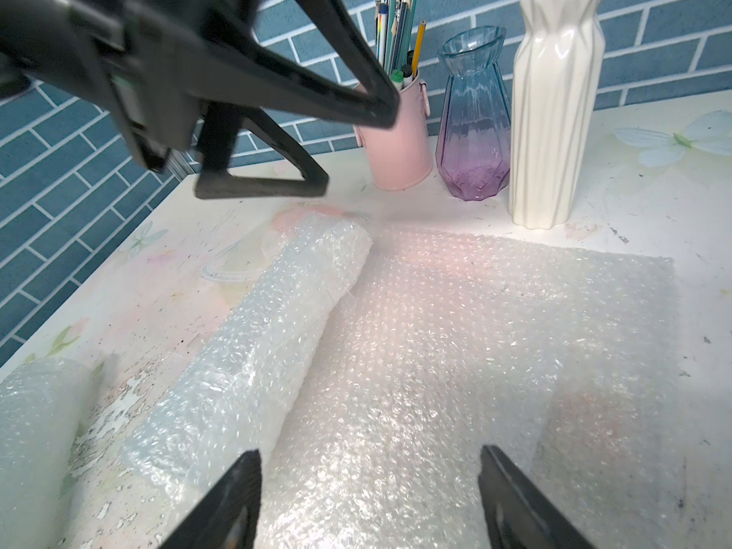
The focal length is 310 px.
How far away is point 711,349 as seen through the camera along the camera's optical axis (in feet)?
0.70

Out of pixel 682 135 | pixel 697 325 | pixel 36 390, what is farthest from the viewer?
pixel 682 135

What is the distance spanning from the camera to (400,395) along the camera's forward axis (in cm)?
25.6

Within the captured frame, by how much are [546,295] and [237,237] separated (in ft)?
1.47

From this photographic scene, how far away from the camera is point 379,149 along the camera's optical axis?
0.41 m

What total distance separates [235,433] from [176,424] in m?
0.04

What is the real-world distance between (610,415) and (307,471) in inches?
8.67

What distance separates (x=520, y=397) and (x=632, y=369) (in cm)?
7.9

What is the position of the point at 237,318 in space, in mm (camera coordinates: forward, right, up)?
(255, -108, -34)

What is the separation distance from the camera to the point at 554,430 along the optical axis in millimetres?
210

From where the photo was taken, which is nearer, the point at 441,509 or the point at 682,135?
the point at 441,509

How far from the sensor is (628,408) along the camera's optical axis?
0.677ft

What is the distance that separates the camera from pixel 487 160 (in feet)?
1.13

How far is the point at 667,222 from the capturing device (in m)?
0.29

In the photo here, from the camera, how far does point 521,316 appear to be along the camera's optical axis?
0.27 metres

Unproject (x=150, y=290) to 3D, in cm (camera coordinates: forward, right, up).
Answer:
(49.3, -34.9, -2.5)

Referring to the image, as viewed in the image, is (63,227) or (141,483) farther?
(63,227)

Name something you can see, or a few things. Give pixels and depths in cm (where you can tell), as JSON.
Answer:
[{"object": "counter", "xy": [704, 214], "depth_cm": 28.3}, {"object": "bubble wrap", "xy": [488, 355], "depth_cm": 25.6}, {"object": "loose roll", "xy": [261, 342], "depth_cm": 23.1}, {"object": "white vase", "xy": [550, 118], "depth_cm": 24.9}, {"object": "pink pencil cup", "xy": [398, 142], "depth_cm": 40.5}, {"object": "purple glass vase", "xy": [473, 142]}]
